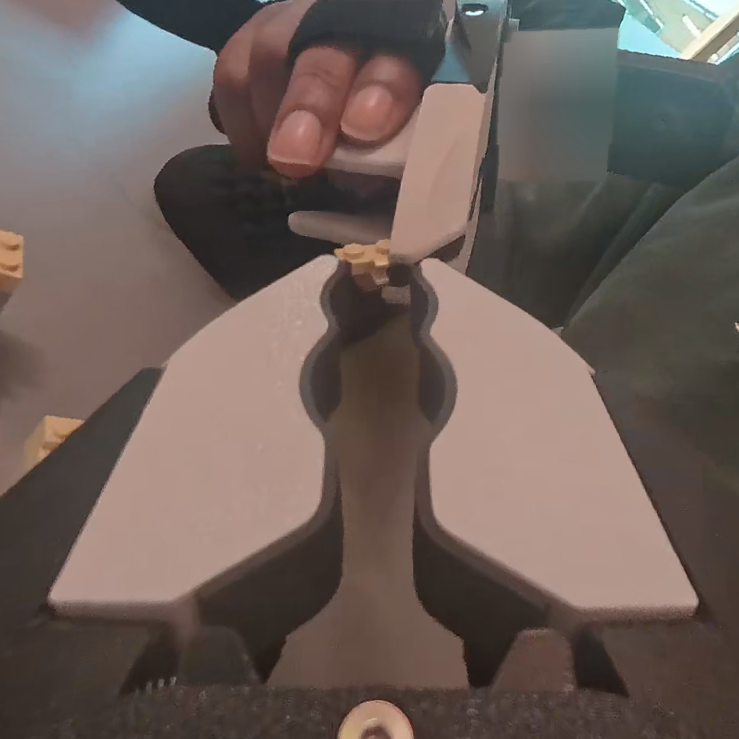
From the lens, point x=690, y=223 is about 34.1cm away.
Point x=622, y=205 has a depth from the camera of 39.0cm.
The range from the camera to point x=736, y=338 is 28.5cm.
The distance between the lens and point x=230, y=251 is 27.7cm.
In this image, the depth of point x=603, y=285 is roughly 36.7cm.
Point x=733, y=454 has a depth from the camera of 26.1cm.
